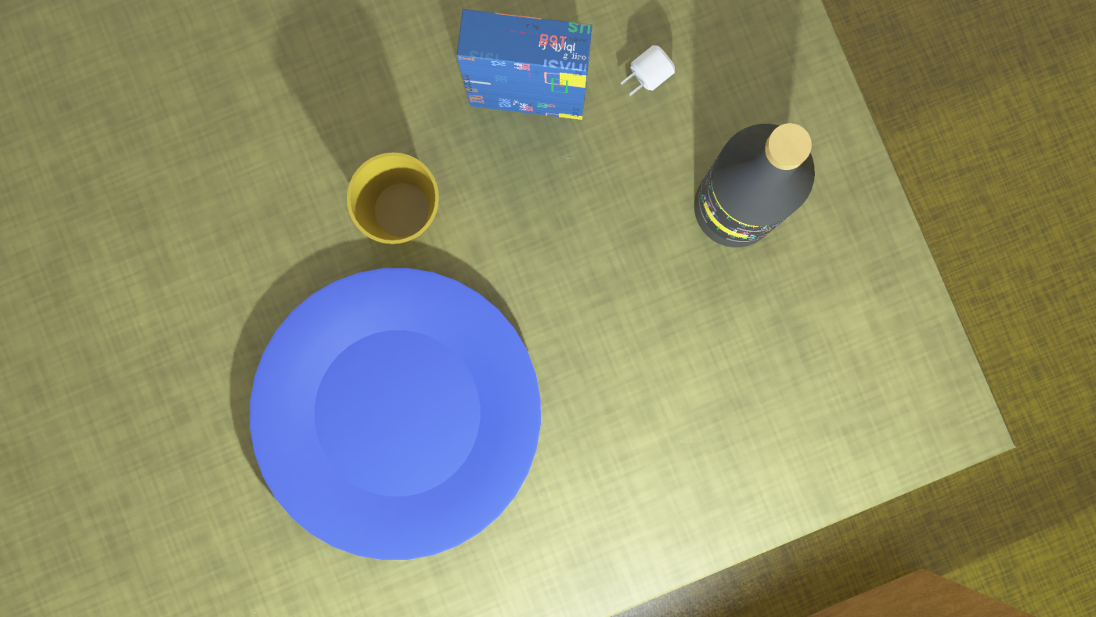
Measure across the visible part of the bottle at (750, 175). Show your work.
Actual span ≈ 7.4 cm
Endpoints: (724, 145), (786, 218)
Span in the image = √((786 - 724)² + (218 - 145)²) = 96 px
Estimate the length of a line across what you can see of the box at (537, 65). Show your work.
Actual span ≈ 10.4 cm
Endpoints: (456, 56), (587, 72)
Span in the image = √((587 - 456)² + (72 - 56)²) = 132 px
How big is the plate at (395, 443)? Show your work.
Actual span ≈ 25.6 cm
Endpoints: (395, 268), (395, 559)
Span in the image = 559 - 268 = 291 px
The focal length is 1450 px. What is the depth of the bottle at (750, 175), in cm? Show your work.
Depth = focal length · actual span / span in the image = 1450 · 7.4 / 96 = 111.8 cm
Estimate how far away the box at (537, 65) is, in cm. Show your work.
Depth = focal length · actual span / span in the image = 1450 · 10.4 / 132 = 114.2 cm
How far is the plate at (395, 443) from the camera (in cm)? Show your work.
Depth = focal length · actual span / span in the image = 1450 · 25.6 / 291 = 127.6 cm
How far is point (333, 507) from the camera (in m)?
1.280
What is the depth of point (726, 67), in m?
1.319
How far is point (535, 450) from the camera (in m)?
1.275
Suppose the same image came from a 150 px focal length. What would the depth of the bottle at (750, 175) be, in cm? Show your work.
Depth = focal length · actual span / span in the image = 150 · 7.4 / 96 = 11.6 cm
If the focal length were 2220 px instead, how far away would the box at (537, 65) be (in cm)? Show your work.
Depth = focal length · actual span / span in the image = 2220 · 10.4 / 132 = 174.9 cm
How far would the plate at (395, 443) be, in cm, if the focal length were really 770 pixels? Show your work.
Depth = focal length · actual span / span in the image = 770 · 25.6 / 291 = 67.7 cm
